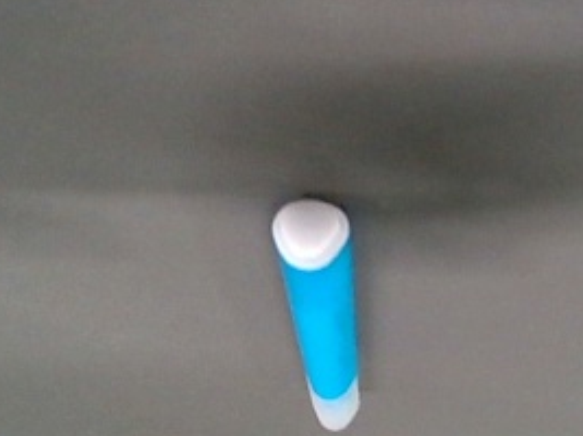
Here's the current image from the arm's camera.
dist pixel x=75, y=66 to pixel x=300, y=107? Report lengths in centimeters. A rough figure will do. Tell me briefly. About 4 centimeters.
Quick one: depth of pixel x=387, y=77? Report lengths in centimeters. A rough figure will do. Tell me briefly. Approximately 13 centimeters.
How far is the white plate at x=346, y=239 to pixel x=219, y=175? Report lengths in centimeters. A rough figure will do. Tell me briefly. I can't spot any white plate.
